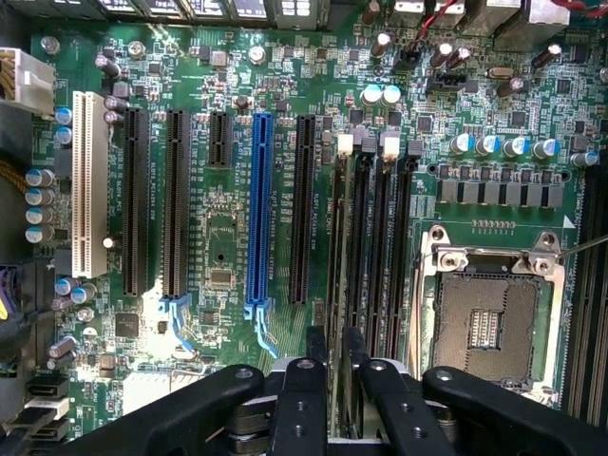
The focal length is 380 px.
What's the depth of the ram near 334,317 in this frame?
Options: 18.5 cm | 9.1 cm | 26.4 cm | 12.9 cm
18.5 cm
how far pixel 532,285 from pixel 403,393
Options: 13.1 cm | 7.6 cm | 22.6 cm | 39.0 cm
13.1 cm
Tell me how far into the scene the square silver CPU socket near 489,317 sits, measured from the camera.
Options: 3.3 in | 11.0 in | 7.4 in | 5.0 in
7.4 in
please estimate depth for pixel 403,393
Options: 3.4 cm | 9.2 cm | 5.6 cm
9.2 cm
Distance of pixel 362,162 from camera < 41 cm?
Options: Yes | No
Yes
